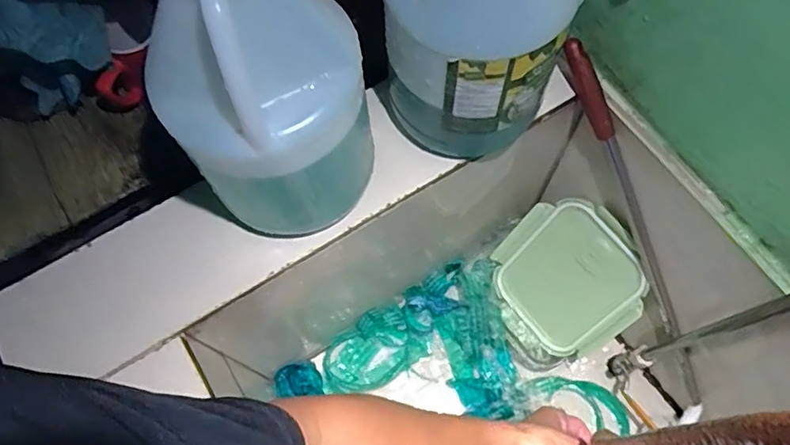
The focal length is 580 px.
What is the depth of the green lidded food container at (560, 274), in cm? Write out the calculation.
Opposite edges: (537, 203), (596, 350)
True span ≈ 21.1 cm
Span in the image = √((596 − 537)² + (350 − 203)²) = 158 px
Depth = focal length × true span / span in the image = 580 × 21.1 / 158 = 77.5 cm
